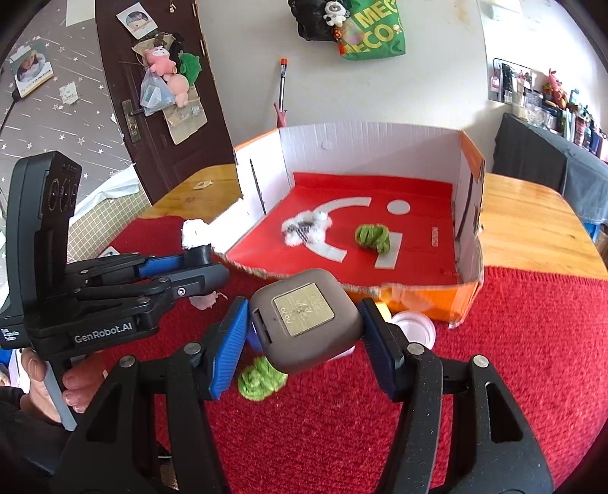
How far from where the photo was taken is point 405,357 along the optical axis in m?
0.070

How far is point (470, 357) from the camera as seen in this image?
5.21 inches

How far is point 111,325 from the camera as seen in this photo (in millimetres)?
74

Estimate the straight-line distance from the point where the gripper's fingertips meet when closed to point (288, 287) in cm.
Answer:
2.2

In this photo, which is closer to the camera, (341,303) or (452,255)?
(341,303)

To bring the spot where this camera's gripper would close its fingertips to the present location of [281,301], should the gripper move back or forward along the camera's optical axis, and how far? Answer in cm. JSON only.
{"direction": "back", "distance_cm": 2.1}

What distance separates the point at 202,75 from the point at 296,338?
1783mm

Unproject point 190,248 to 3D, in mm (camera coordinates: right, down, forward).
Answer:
(-78, 4, 151)

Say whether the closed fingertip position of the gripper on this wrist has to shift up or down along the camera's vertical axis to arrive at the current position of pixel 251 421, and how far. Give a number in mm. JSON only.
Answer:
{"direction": "down", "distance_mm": 96}

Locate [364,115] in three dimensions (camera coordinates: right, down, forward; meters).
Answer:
(0.355, -0.720, 1.160)

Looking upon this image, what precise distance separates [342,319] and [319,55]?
1.399 m

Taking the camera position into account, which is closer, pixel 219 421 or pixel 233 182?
pixel 219 421

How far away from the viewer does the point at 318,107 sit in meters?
1.231

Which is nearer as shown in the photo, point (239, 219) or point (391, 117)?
point (239, 219)

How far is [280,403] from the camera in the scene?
143 mm

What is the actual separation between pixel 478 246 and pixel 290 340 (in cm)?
16.3

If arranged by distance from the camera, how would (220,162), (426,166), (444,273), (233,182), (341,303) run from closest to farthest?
(341,303) → (444,273) → (426,166) → (233,182) → (220,162)

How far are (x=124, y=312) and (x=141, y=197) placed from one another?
4.155 ft

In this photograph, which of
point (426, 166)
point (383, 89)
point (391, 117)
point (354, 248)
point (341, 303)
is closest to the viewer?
point (341, 303)

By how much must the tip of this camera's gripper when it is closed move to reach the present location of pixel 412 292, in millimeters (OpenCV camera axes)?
(70, -5, 8)

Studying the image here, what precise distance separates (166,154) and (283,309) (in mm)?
1465

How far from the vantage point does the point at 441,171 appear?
267 mm

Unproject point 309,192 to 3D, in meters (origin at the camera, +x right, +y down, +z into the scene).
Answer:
(0.013, -0.081, 0.372)

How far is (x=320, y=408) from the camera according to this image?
0.445ft

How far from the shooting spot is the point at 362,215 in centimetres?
30.0

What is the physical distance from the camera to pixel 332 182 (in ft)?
1.177

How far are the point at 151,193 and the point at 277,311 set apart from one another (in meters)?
1.394
